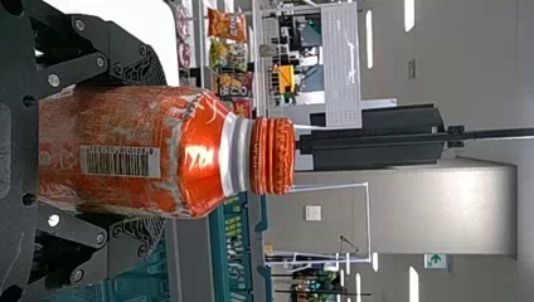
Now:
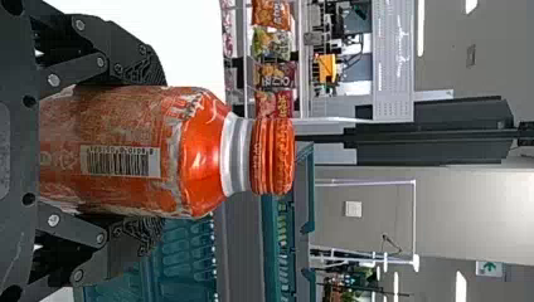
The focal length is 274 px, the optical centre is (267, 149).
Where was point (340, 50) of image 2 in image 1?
[298, 62]
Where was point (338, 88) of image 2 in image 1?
[297, 98]
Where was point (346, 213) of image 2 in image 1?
[307, 217]
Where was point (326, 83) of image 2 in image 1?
[286, 93]
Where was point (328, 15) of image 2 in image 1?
[285, 28]
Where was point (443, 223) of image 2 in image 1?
[394, 221]
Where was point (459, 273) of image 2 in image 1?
[411, 268]
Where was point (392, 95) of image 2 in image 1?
[342, 103]
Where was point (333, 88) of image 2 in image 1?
[292, 98]
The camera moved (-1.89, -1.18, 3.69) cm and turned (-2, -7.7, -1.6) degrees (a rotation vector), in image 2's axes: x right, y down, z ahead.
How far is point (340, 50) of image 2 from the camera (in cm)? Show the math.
In image 1: (298, 62)
Lens distortion: small
With the camera's turn undone = (298, 62) rotated by (2, 7.7, 1.6) degrees = (339, 50)
Parallax in x = 339 - 340 = -1 px, too small to triangulate
Depth ≈ 782.2 cm
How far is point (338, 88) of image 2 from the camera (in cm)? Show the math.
In image 1: (297, 98)
Lens distortion: small
With the camera's turn undone = (297, 98) rotated by (2, 7.7, 1.6) degrees = (337, 88)
Parallax in x = 337 - 338 = -1 px, too small to triangulate
Depth ≈ 770.9 cm
